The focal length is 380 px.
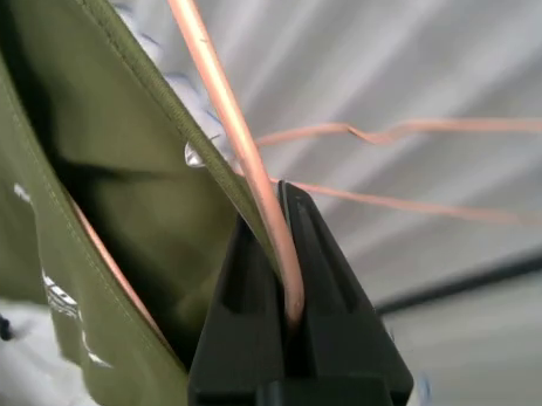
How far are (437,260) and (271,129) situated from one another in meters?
0.67

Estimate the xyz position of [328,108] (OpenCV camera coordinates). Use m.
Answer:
(0.163, -0.275, 1.120)

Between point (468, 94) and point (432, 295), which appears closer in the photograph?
point (468, 94)

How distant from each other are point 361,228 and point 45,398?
0.98 meters

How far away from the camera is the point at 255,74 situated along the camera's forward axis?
1246mm

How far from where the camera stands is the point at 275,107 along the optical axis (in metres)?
1.26

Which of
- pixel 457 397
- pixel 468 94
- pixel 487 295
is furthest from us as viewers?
pixel 457 397

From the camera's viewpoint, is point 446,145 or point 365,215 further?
point 365,215

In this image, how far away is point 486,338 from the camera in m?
1.10

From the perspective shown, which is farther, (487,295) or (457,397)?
(457,397)

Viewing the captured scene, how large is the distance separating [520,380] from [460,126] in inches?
28.96

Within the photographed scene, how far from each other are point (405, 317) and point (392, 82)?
775 mm

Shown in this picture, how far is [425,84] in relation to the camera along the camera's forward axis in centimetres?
90.9

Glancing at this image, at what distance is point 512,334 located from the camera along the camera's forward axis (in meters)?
1.04

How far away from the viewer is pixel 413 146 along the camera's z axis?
3.221 feet

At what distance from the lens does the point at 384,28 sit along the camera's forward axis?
91.6 centimetres

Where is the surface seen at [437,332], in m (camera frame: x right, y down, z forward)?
(0.522, 0.411, 1.232)

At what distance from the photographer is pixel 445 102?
89.2 centimetres

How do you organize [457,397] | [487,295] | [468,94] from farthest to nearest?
[457,397], [487,295], [468,94]

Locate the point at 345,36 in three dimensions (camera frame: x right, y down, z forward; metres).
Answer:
(0.191, -0.431, 1.000)

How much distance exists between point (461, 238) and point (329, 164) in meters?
0.43

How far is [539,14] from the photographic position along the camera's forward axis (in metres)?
0.72

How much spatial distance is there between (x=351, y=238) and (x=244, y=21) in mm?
765
